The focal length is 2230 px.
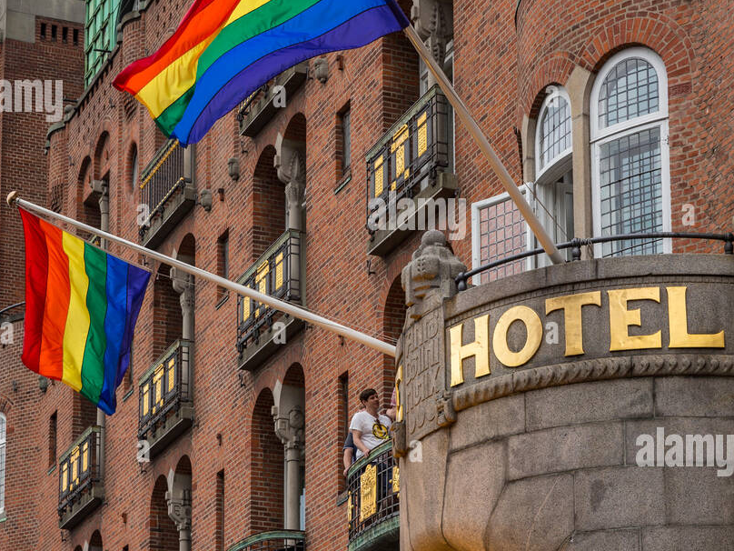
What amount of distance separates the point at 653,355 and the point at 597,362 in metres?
0.61

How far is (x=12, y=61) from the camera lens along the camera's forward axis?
202ft

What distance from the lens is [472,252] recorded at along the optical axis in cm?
2941

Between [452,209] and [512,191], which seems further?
[452,209]

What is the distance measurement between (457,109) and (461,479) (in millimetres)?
4085

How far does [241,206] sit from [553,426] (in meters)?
18.6

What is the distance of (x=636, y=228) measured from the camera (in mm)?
25528

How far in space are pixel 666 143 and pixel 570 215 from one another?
2506mm

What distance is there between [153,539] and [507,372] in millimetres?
20788

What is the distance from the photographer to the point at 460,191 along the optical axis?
1248 inches

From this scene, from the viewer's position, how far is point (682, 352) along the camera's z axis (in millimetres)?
23283

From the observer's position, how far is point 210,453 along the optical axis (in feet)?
135

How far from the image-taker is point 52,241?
32859mm

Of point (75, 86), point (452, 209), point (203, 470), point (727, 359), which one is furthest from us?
point (75, 86)

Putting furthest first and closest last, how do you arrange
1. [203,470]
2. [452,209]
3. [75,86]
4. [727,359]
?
[75,86] → [203,470] → [452,209] → [727,359]

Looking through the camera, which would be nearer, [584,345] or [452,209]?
[584,345]

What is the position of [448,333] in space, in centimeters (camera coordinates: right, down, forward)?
(92, 65, 2530)

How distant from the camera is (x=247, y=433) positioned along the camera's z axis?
39016mm

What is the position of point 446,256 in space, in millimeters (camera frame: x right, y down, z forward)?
(924, -217, 25938)

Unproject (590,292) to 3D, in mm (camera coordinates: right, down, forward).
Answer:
(2385, 179, 23720)

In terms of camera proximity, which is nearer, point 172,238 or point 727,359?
point 727,359

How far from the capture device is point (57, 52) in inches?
2460

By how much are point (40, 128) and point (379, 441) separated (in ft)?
104
